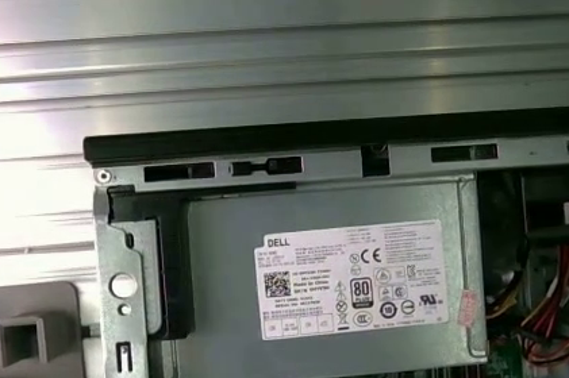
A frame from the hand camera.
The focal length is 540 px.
How wide is the white label at (320,282) from the gripper's point of view?
about 42 millimetres
how long is the white label at (320,282)
about 77 millimetres
